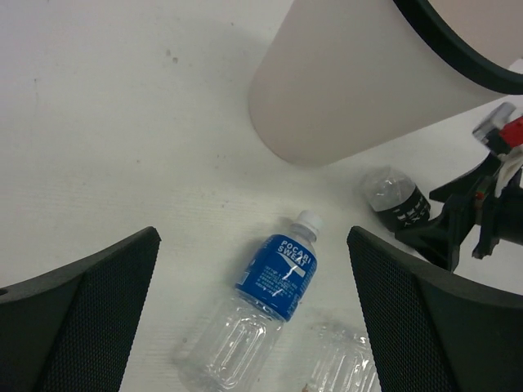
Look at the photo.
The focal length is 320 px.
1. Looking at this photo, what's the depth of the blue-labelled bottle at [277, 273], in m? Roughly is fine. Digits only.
0.30
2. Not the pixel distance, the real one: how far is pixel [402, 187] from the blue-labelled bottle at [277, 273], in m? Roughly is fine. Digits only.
0.20
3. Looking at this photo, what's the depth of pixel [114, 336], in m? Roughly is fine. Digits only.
0.11
